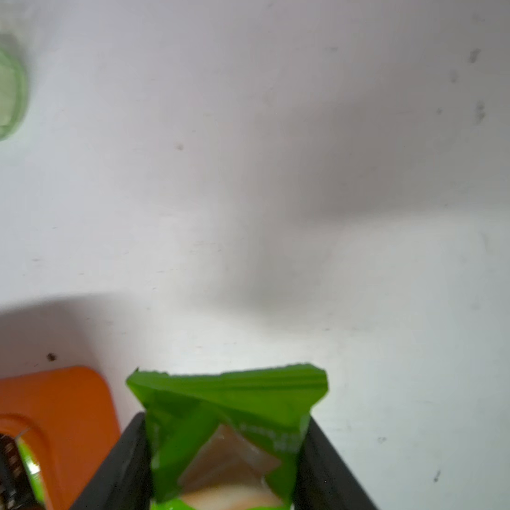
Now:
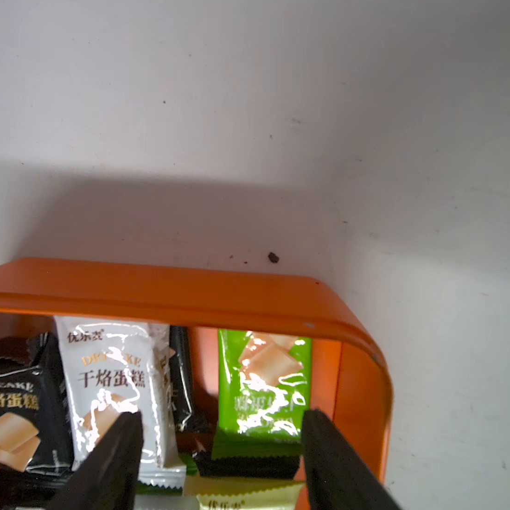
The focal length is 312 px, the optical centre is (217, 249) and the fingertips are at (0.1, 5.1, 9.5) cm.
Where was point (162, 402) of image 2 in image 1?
out of view
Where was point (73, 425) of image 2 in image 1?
out of view
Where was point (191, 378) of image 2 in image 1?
[8, 464]
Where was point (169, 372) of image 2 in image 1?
out of view
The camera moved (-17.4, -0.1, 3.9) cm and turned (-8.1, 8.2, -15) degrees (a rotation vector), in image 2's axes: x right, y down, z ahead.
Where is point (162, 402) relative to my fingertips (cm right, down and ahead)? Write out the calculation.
Match in image 1: out of view, so can't triangulate
Depth by eye ≈ 13.9 cm
Right of the camera ≈ -2.5 cm
Down from the camera ≈ 6.4 cm
Offset = (right, down, depth) - fingertips = (-2.5, 6.4, 13.9) - (0.1, 5.1, 9.5) = (-2.6, 1.3, 4.4) cm
Would closing now pinch that exact spot? no
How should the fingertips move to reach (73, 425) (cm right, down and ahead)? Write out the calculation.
Match in image 1: out of view, so can't triangulate
Depth by eye ≈ 14.2 cm
Right of the camera ≈ -6.6 cm
Down from the camera ≈ 7.5 cm
Offset = (right, down, depth) - fingertips = (-6.6, 7.5, 14.2) - (0.1, 5.1, 9.5) = (-6.7, 2.4, 4.7) cm
Would closing now pinch that exact spot? no
